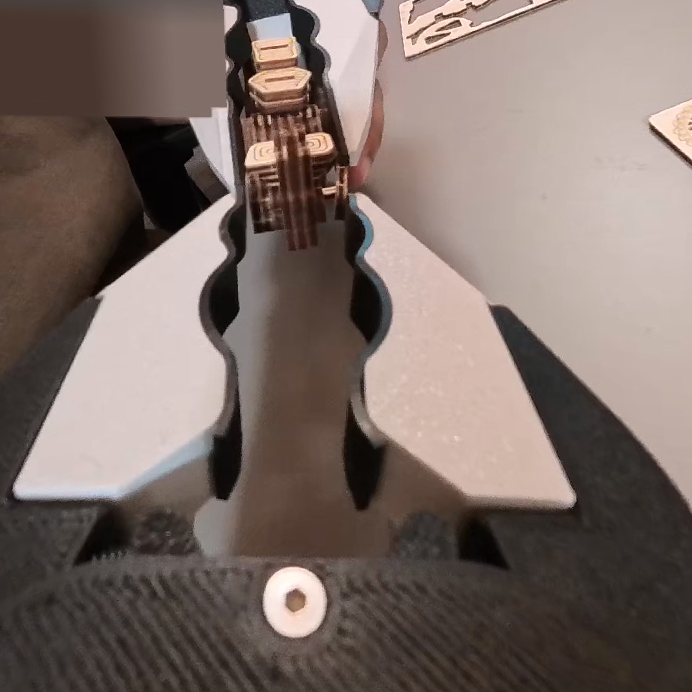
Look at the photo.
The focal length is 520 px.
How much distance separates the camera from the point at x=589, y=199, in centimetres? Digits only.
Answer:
22.7
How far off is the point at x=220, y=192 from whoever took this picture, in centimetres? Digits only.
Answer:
35.5
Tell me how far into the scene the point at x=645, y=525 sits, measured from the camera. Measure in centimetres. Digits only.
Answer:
6.9
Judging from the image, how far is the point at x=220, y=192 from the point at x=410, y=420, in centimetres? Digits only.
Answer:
31.9
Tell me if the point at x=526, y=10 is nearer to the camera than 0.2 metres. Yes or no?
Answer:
no
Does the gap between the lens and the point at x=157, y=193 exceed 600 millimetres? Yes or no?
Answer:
no
